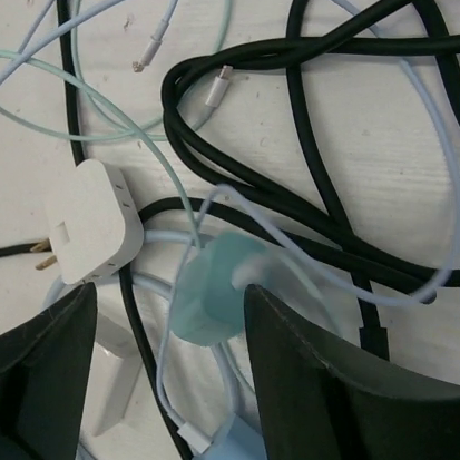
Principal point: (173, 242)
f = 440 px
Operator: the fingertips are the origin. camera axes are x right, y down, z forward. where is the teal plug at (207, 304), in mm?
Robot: (17, 10, 49)
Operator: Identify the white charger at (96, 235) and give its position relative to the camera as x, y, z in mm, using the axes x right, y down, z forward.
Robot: (-42, -3, 237)
